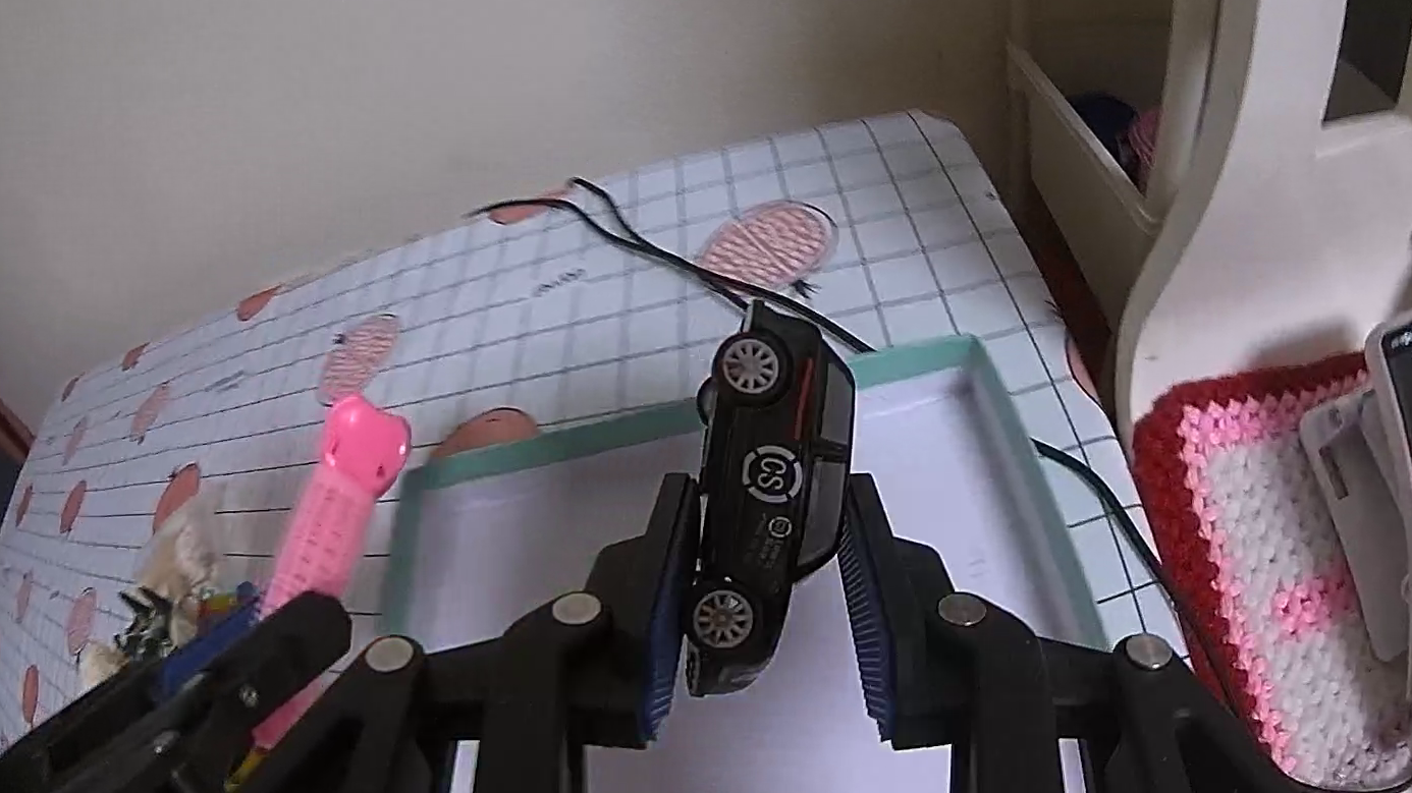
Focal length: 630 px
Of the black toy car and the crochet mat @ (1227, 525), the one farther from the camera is the crochet mat.
